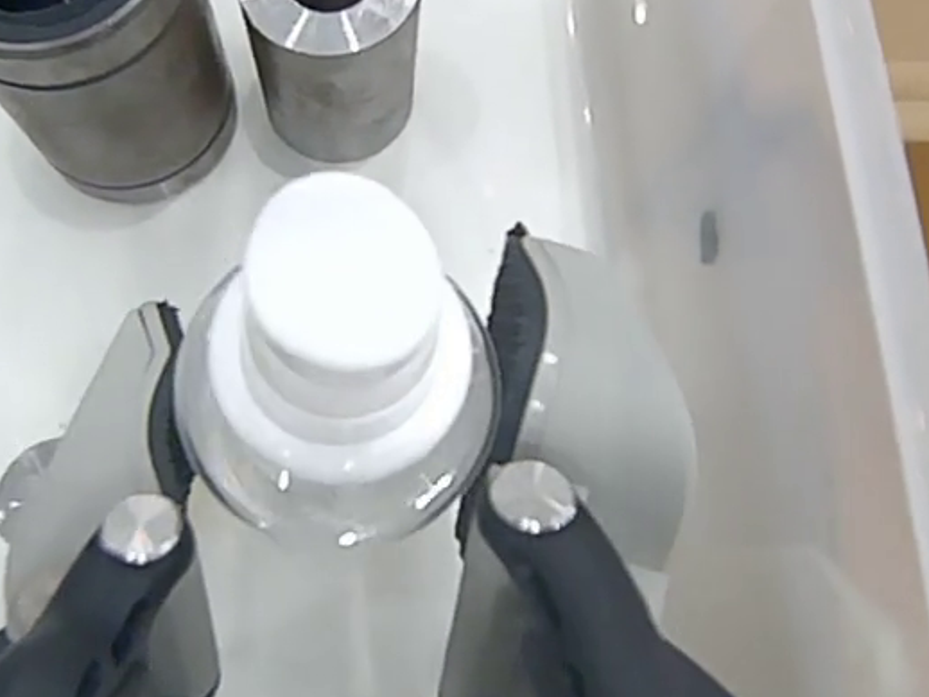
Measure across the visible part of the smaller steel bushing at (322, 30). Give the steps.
Real size ~ 3.4 cm
Opposite edges: (248, 30), (418, 30)
Apparent size = 418 - 248 = 170 px
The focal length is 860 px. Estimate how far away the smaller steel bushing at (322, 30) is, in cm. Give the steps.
Distance from the camera = focal length * real size / apparent size = 860 * 3.4 / 170 = 17.2 cm
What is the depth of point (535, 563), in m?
0.08
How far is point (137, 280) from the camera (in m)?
0.21
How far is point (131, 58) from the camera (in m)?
0.16
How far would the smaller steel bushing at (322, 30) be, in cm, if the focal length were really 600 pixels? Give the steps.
Distance from the camera = focal length * real size / apparent size = 600 * 3.4 / 170 = 12.0 cm
